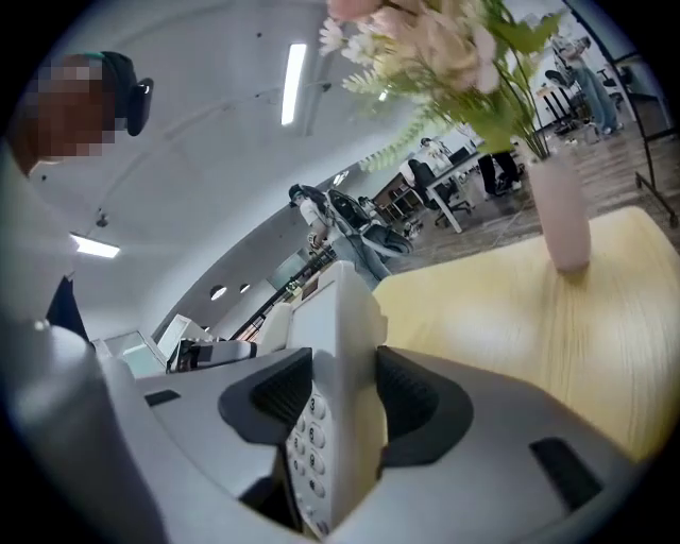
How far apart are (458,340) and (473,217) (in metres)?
2.500

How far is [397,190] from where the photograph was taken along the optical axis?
19.009 ft

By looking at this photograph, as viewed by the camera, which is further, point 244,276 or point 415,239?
point 244,276

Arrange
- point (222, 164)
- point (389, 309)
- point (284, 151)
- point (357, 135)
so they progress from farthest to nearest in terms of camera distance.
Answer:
point (357, 135) > point (284, 151) > point (222, 164) > point (389, 309)

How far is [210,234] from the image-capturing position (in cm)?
250.7

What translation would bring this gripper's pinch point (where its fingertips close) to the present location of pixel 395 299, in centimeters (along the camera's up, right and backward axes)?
(-2.6, 14.8, -31.0)

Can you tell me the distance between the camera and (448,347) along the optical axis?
0.199 metres

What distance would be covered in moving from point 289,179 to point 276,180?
0.909 ft

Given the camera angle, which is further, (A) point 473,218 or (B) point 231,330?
(B) point 231,330

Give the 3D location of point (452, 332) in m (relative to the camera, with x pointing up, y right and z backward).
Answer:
(-0.098, 0.171, -0.215)

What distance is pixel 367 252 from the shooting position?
147.6 centimetres

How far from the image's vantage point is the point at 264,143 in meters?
2.839

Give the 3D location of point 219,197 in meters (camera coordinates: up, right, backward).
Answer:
(1.458, -2.477, -2.586)

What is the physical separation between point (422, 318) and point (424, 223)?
145.14 inches

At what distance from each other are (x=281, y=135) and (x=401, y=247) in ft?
12.629

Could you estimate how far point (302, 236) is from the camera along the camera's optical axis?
21.047 feet

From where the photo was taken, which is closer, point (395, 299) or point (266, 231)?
point (395, 299)

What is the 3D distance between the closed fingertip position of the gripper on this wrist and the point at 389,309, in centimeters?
32.6

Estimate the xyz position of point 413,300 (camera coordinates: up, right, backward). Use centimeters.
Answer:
(-7.1, 16.5, -35.4)

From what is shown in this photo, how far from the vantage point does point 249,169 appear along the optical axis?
2826 millimetres

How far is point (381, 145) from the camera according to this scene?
164.71 inches

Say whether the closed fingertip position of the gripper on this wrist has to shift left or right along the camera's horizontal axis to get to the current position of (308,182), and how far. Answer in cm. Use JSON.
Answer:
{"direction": "left", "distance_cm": 76.2}

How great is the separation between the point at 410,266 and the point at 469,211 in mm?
1285

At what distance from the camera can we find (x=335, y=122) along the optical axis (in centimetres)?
359.0

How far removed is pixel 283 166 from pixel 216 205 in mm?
1655

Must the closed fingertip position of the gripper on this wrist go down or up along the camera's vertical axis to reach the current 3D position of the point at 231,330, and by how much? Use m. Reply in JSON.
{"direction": "down", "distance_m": 2.702}

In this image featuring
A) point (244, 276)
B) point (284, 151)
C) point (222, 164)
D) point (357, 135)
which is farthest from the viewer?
point (244, 276)
